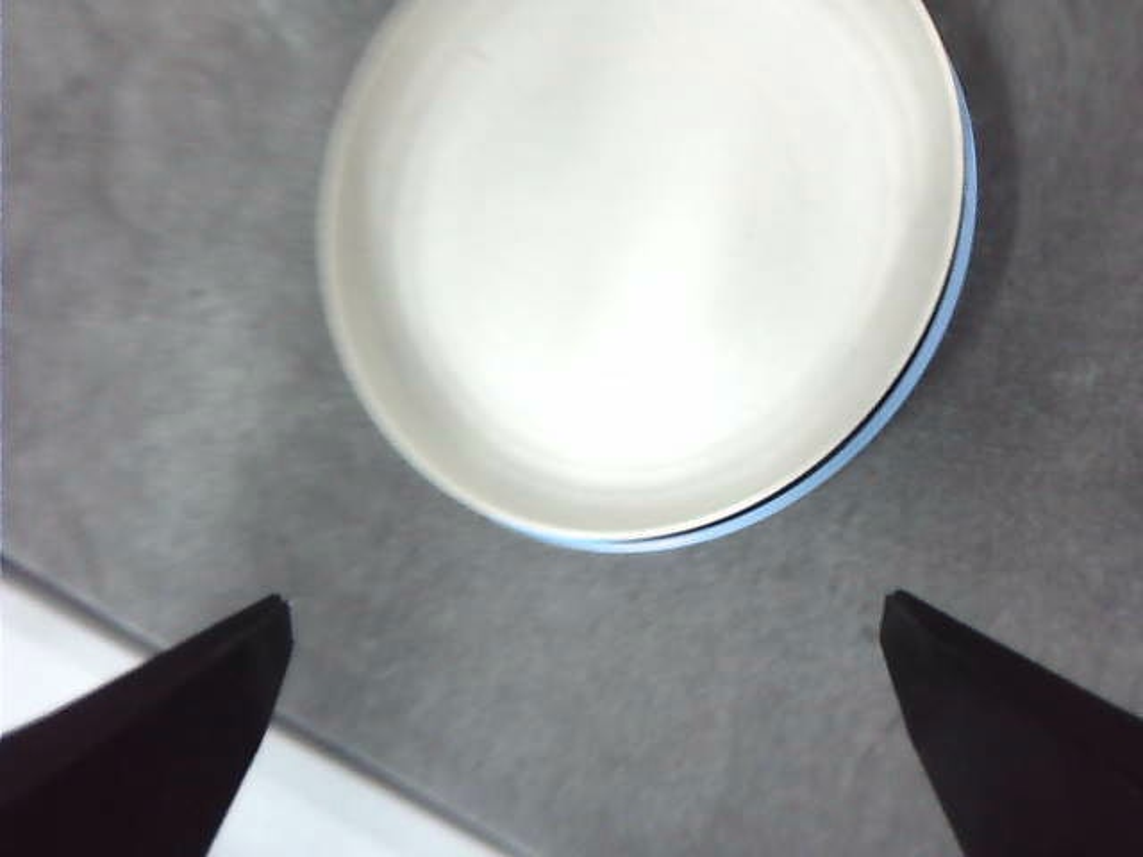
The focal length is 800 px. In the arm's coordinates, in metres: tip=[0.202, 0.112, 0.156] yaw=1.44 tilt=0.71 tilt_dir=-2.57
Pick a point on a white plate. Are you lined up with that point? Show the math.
White plate: at (643, 250)
Going straight down, the gripper lands at: (805, 588)
Error right in the image ≈ -0.049 m
Error up in the image ≈ 0.112 m
Image right, in the arm's axes = (cos(yaw), sin(yaw)) = (cos(1.44), sin(1.44)) = (0.130, 0.991)
Image up, in the arm's axes = (-sin(yaw), cos(yaw)) = (-0.991, 0.130)
Move = error right × image right + error up × image up = -0.049 × (0.130, 0.991) + 0.112 × (-0.991, 0.130) = (-0.117, -0.034) m
Goal = tip + move = (0.202, 0.112) + (-0.117, -0.034) = (0.085, 0.078) m
Length of the move = √((-0.117)² + (-0.034)²) = 0.122 m
Lined up (within 0.02 m)? 0.122 ≥ 0.02, so no
